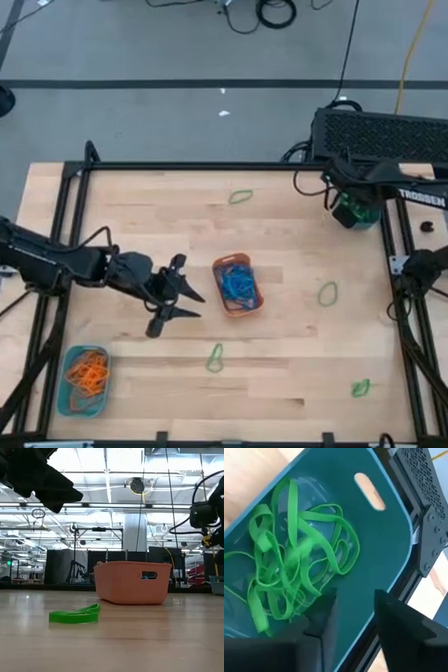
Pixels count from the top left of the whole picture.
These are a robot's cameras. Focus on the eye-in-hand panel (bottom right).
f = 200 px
For this image, determine the depth of the teal basket at (x=387, y=529). Measure in metres. Format: JSON Answer: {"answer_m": 0.157}
Is the teal basket at (x=387, y=529) on the gripper's line, within 0.05 m? Format: JSON Answer: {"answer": true}
